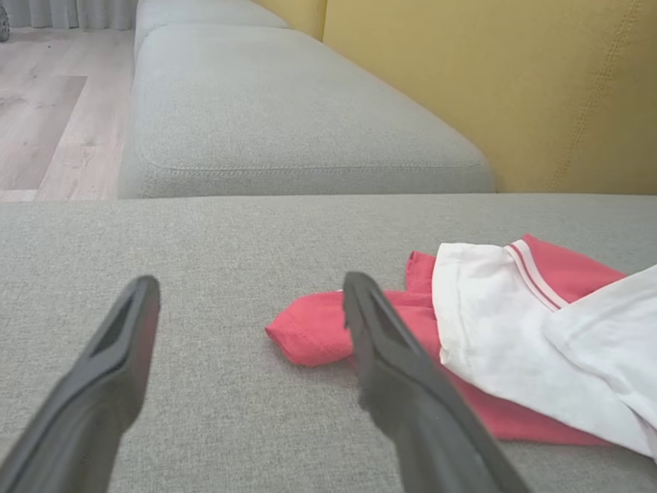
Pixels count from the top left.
> What's the depth of the spot at x=479, y=341 in this frame? Round it.
~28 cm
> How far back from the lens is the spot at x=388, y=179? Round it.
~69 cm
> Measure the straight-line distance from the spot at x=388, y=179 to the spot at x=7, y=64. Round it.
~240 cm
> distance camera the spot at x=377, y=192
Round it.
~69 cm
> What distance separates the spot at x=479, y=341 from the spot at x=377, y=192? Round it.
~44 cm
> please estimate depth for the spot at x=539, y=259
Round it.
~36 cm
